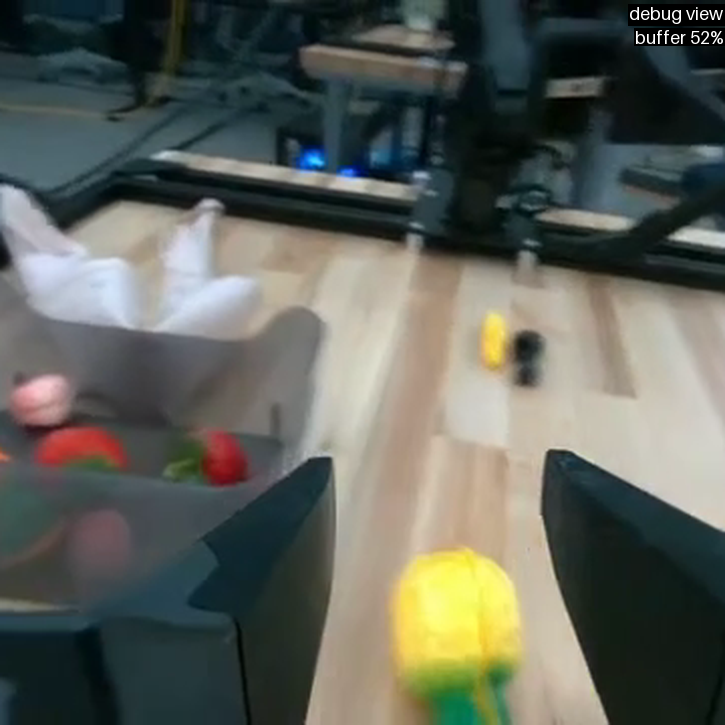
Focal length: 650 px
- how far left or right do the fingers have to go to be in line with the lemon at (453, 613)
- right 18 mm
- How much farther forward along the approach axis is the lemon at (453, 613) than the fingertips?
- about 91 mm
